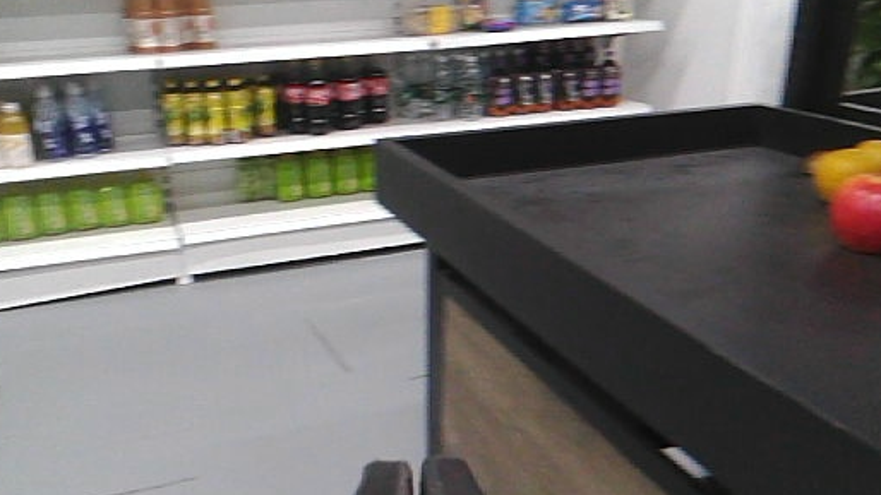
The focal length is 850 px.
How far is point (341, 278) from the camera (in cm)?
285.5
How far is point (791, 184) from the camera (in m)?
1.257
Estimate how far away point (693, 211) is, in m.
1.153
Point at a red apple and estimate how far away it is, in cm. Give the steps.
Position in the image: (876, 209)
Opposite edges: (876, 175), (876, 252)
Size in the image = 252 - 175 = 77 px
Real size ≈ 8.7 cm
Depth = focal length · real size / size in the image = 850 · 8.7 / 77 = 96.0 cm
